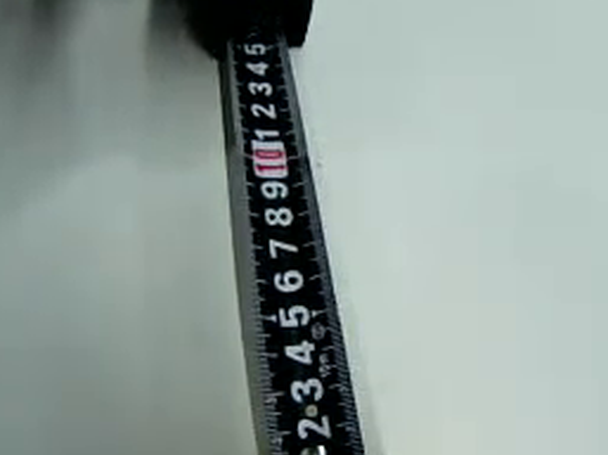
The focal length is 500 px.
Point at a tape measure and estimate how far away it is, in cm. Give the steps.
Pixel: (292, 323)
Endpoints: (239, 279), (328, 262)
Span in pixels = √((328 − 239)² + (279 − 262)²) = 91 px
Real span ≈ 2.4 cm
Distance = focal length × real span ÷ span in pixels = 500 × 2.4 ÷ 91 = 13.2 cm
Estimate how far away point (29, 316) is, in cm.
14.3
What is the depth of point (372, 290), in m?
0.147
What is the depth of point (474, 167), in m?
0.163
